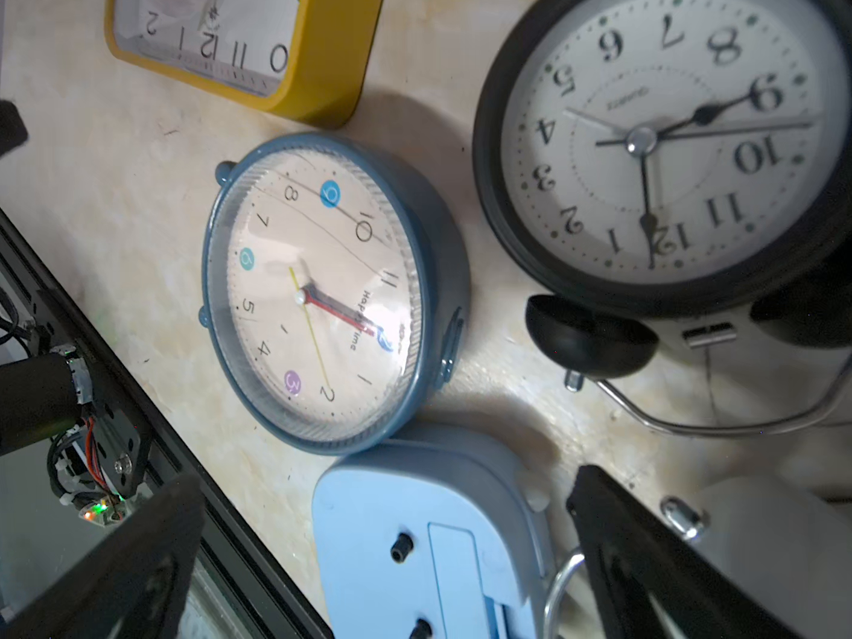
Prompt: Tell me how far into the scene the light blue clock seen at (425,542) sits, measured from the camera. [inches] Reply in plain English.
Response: It's about 5.7 in away.

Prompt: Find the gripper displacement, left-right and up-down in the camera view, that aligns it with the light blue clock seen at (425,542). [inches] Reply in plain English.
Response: It needs 0.5 in right and 2.3 in down.

